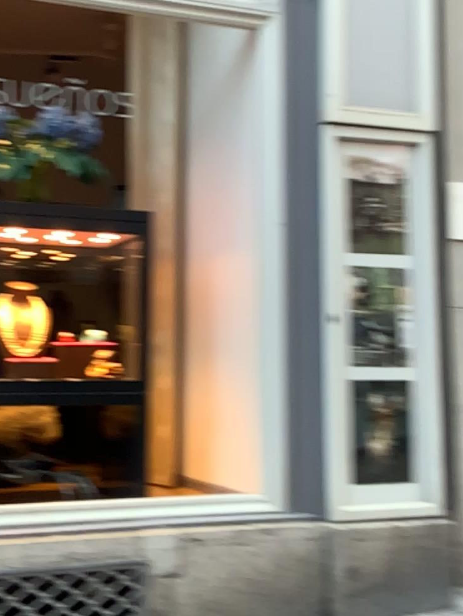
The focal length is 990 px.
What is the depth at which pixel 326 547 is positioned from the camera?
3902mm

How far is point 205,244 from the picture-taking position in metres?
4.44

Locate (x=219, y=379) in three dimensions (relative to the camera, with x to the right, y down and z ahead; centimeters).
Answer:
(-5, 30, 429)

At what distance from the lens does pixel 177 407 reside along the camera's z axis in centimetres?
444

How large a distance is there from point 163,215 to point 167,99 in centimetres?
59

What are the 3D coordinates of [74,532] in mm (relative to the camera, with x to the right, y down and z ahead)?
(-557, 796, 3563)

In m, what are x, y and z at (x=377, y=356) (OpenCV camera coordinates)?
(0.63, 0.20, 4.29)

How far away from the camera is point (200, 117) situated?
4542 mm

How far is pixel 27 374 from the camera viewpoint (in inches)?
163

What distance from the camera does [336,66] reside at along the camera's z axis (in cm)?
406

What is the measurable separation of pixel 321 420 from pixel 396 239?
888 millimetres

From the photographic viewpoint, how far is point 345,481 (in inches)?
161

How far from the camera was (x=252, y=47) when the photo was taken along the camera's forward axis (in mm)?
4128

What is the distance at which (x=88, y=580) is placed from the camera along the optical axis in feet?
11.6
